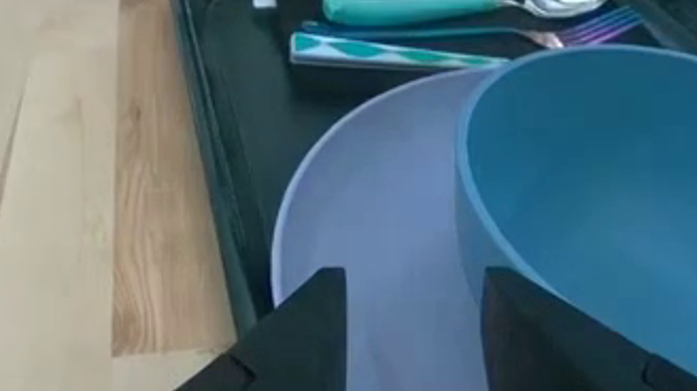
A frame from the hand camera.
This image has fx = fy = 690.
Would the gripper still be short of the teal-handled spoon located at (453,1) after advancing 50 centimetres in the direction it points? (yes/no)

no

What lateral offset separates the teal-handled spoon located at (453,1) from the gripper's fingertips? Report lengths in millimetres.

My estimate is 53 millimetres right.

